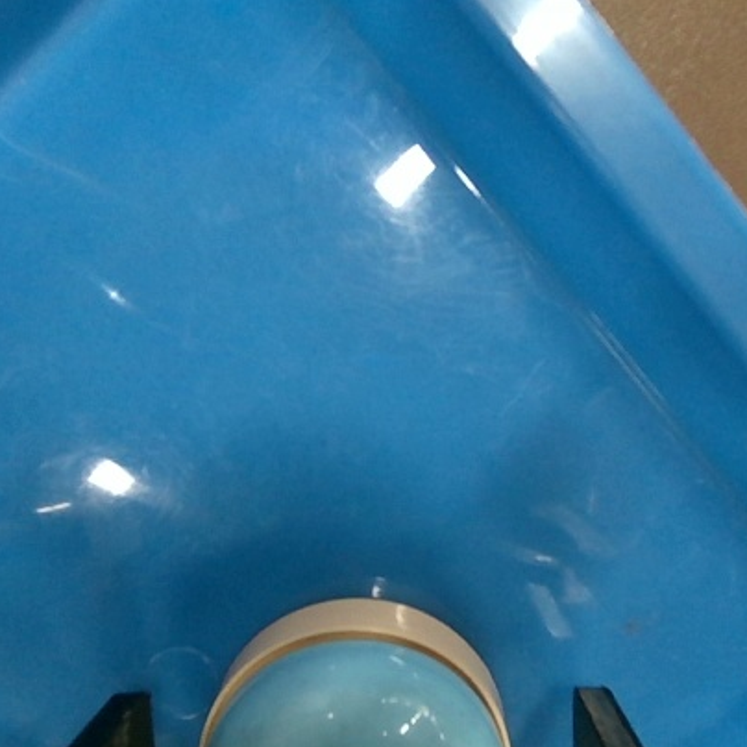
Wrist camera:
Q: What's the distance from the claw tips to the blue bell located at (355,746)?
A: About 4.4 cm straight-line.
